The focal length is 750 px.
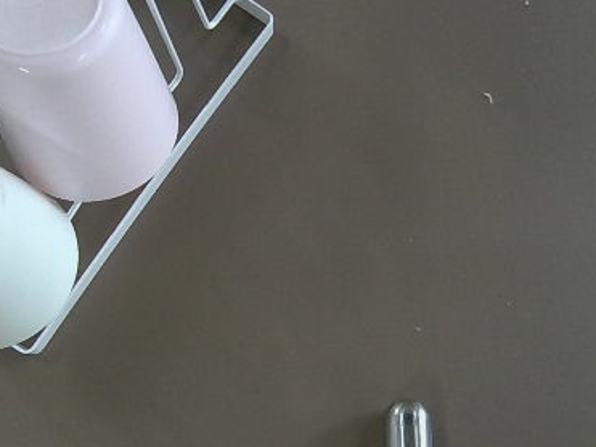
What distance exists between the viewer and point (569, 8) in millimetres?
448

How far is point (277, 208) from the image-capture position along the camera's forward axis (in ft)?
1.37

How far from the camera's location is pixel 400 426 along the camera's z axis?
377 millimetres

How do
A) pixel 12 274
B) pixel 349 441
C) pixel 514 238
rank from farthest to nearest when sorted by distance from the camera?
pixel 514 238, pixel 349 441, pixel 12 274

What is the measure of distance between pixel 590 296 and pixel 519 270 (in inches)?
1.60

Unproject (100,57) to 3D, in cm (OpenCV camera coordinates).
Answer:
(-7.0, -5.9, 26.7)

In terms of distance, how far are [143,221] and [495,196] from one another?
197 millimetres

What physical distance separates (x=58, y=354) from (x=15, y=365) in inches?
0.93

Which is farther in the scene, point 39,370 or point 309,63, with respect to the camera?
point 309,63

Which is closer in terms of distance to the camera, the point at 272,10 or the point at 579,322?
the point at 579,322

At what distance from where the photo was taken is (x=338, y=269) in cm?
41.1

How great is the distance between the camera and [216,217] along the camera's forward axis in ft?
1.36

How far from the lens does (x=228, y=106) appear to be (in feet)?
1.41

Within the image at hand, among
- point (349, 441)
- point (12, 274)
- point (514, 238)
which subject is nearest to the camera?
point (12, 274)

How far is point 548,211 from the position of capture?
42.1 cm

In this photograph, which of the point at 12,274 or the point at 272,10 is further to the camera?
the point at 272,10

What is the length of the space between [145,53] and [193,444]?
0.671 ft

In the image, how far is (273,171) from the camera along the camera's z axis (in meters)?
0.42

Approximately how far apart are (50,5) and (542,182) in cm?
28.0

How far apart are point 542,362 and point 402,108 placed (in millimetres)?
161

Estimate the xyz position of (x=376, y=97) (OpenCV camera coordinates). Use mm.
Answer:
(45, -72, 433)

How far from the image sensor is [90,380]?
39.4cm

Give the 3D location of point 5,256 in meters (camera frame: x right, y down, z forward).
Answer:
(-0.106, 0.012, 0.270)
